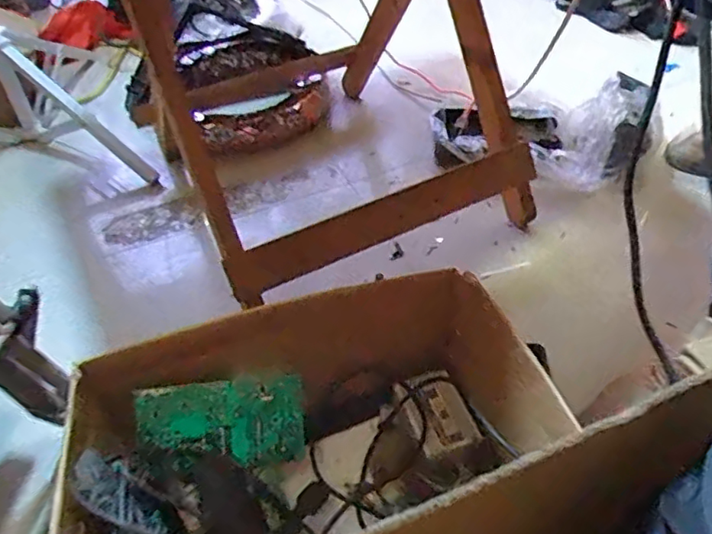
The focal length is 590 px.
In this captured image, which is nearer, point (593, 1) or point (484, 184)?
point (484, 184)

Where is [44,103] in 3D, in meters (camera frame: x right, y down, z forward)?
(-0.589, -0.310, 1.113)

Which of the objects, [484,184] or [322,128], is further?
[322,128]

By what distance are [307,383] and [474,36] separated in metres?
0.557

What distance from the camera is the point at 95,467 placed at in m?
0.456

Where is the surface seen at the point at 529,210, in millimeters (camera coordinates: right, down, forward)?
(262, -85, 888)

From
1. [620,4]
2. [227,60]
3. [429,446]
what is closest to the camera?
[429,446]

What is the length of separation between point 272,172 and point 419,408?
0.637 metres

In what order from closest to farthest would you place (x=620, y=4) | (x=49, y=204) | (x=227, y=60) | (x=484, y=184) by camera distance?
(x=484, y=184), (x=49, y=204), (x=227, y=60), (x=620, y=4)

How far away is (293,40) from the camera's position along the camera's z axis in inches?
52.99

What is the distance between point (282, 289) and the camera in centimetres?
73.7

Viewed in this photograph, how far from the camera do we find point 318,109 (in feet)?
3.765

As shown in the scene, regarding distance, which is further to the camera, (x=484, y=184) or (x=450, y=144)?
(x=450, y=144)

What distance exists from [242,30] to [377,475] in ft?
3.579

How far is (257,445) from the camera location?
578 millimetres

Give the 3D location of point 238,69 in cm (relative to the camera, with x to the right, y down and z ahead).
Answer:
(-23.8, -40.1, 119.6)

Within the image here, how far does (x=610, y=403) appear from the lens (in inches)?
25.50

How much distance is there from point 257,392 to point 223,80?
2.529ft

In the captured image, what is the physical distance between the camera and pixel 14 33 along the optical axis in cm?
100.3

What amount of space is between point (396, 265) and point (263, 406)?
0.353 metres

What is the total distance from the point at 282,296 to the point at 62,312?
0.344 metres

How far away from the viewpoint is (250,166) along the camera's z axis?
3.455 ft

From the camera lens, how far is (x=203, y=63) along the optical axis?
1.204m
